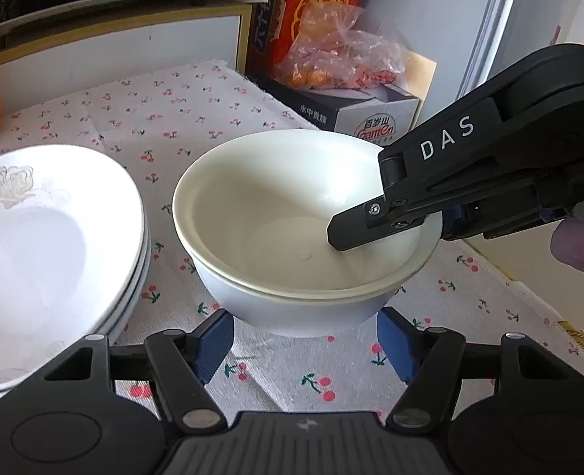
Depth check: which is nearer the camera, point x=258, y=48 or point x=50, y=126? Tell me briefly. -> Point x=50, y=126, I think.
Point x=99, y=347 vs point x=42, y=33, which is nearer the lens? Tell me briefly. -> point x=99, y=347
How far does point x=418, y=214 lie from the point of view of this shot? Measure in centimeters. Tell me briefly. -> 12.9 cm or so.
